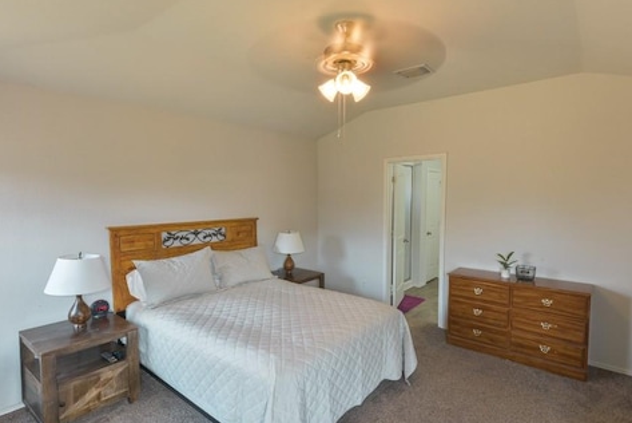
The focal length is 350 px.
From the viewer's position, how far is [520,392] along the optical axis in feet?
8.79

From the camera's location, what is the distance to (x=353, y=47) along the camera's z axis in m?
2.26

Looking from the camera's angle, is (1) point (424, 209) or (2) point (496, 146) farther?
(1) point (424, 209)

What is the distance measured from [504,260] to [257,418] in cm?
283

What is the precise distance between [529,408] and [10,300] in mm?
3772

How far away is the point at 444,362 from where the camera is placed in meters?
3.19

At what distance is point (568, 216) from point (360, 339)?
234cm

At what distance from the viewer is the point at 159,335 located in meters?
2.51

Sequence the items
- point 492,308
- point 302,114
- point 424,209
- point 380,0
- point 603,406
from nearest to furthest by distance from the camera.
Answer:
point 380,0
point 603,406
point 492,308
point 302,114
point 424,209

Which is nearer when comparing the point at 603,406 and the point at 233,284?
the point at 603,406

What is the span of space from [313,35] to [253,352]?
6.49 feet

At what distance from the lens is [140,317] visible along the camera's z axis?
8.93 feet

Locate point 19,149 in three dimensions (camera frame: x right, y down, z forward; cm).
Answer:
(-210, -43, 250)

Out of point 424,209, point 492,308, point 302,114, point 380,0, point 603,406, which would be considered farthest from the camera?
point 424,209

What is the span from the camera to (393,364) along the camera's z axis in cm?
266

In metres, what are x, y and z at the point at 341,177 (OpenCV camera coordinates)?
(0.35, -0.46, 4.91)

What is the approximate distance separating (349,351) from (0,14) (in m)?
2.55

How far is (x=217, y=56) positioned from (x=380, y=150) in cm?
242

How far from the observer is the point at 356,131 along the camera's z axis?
15.5ft

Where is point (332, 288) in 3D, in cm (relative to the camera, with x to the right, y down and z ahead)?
(23, 112, 505)

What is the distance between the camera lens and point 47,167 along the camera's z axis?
2634mm

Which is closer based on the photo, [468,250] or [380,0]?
[380,0]

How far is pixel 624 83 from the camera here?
2942 mm
